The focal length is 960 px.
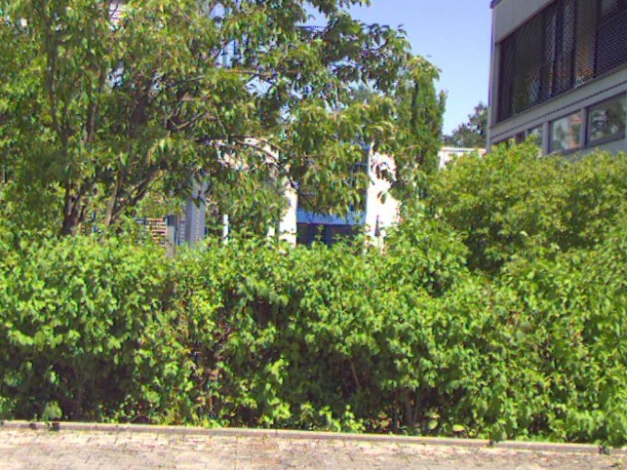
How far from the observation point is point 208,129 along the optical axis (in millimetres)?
10164

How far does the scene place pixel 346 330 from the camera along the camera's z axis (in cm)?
739

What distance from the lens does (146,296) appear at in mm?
8016

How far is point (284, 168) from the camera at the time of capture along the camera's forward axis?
10156mm

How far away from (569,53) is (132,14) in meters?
19.2

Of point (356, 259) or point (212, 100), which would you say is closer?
point (356, 259)

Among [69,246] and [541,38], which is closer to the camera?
[69,246]

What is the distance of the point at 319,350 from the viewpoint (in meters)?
7.71

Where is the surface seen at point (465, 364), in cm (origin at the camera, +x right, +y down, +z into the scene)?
(118, 99, 790)

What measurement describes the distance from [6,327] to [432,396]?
342 cm

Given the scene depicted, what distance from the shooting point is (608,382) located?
314 inches

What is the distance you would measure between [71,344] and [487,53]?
89.5ft

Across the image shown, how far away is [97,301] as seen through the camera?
24.0ft

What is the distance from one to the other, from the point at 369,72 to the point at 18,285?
5.61 meters

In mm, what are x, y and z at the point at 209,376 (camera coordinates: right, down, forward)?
(-867, 1122, 7858)

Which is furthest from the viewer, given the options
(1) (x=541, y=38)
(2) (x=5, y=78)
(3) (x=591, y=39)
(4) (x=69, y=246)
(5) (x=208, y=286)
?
(1) (x=541, y=38)

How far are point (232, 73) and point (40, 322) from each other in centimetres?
435

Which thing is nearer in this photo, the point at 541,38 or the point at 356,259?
the point at 356,259

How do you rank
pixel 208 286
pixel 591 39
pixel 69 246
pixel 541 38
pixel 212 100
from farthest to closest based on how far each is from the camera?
pixel 541 38
pixel 591 39
pixel 212 100
pixel 208 286
pixel 69 246

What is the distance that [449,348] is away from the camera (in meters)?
7.56

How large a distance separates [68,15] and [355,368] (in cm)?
363

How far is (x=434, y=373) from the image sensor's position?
25.7 feet

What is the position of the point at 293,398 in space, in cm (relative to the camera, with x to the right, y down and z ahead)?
(-17, 123, 762)
